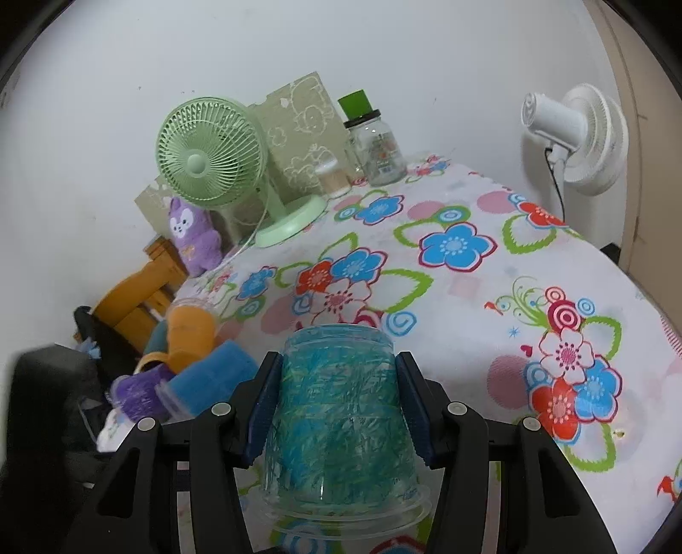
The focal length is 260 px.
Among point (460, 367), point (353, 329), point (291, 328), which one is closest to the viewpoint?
point (353, 329)

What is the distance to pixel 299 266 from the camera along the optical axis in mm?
370

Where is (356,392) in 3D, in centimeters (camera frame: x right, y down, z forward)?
(0.6, 3.7, 9.1)

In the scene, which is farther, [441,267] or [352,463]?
[441,267]

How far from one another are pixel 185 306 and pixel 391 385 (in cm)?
28.8

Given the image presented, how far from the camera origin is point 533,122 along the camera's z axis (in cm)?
35.7

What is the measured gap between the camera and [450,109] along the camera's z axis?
481 millimetres

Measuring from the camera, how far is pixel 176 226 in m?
0.547

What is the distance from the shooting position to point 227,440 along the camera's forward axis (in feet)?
0.209

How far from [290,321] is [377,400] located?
20.0cm

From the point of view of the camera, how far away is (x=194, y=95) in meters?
0.424

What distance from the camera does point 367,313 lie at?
0.767 feet

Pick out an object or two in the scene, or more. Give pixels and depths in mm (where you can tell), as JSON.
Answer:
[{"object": "green lid", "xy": [355, 105], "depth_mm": 380}, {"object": "teal cup", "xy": [339, 418], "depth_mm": 84}, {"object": "green desk fan", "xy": [222, 166], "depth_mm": 357}, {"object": "small container", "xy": [330, 175], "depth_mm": 507}, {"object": "white fan", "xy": [580, 128]}, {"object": "flowered tablecloth", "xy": [469, 298], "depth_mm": 191}]

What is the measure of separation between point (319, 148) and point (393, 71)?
26.3 cm

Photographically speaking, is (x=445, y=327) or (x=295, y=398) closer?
(x=295, y=398)

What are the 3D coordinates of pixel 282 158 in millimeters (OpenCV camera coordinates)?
(-133, -313, 550)

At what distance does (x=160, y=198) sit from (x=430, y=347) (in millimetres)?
746

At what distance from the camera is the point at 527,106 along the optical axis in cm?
36.5
